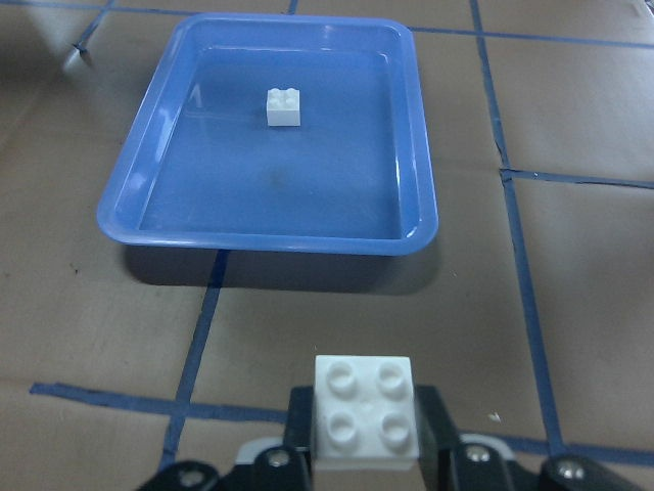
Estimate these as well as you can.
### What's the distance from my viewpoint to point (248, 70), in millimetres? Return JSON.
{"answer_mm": 536}

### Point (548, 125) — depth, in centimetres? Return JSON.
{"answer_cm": 48.7}

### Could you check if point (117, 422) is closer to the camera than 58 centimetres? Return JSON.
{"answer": true}

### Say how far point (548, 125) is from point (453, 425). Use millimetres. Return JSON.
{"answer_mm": 439}

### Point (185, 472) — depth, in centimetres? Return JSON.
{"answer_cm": 10.6}

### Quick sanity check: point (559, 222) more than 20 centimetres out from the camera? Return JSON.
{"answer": true}

